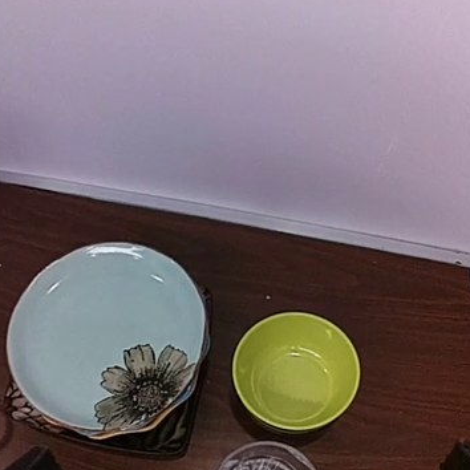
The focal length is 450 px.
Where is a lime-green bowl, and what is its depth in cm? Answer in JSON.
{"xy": [296, 371], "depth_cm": 42.2}
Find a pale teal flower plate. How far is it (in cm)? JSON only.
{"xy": [109, 337], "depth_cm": 41.1}
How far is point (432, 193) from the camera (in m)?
0.524
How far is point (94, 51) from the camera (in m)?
0.453
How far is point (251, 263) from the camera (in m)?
0.545
